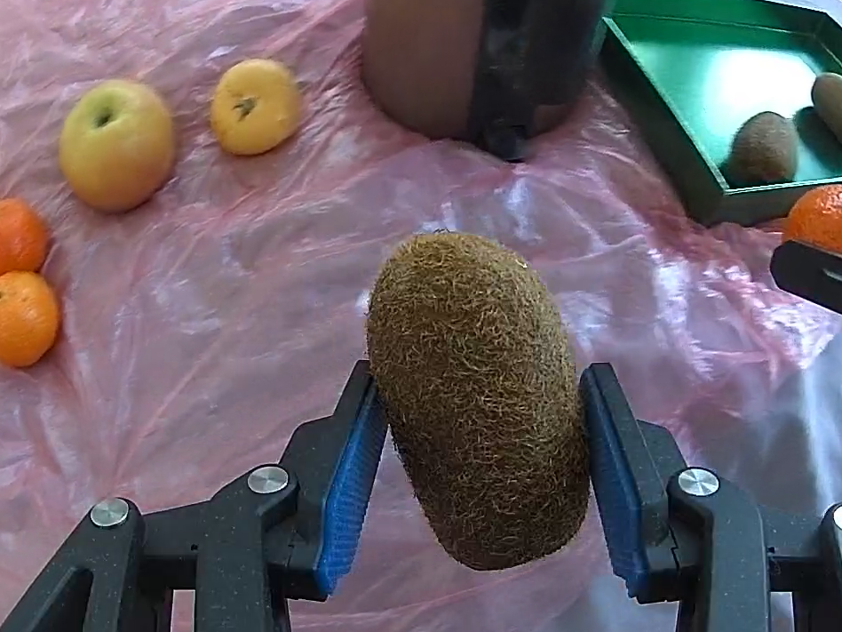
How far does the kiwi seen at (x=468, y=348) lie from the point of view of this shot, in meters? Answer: 0.092 meters
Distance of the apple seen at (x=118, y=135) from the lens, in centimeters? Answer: 22.3 centimeters
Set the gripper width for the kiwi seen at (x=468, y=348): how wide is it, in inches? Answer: 1.5 inches
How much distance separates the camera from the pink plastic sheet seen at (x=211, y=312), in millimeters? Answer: 216 millimeters
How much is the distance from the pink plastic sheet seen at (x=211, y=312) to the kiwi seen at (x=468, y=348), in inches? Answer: 6.7 inches
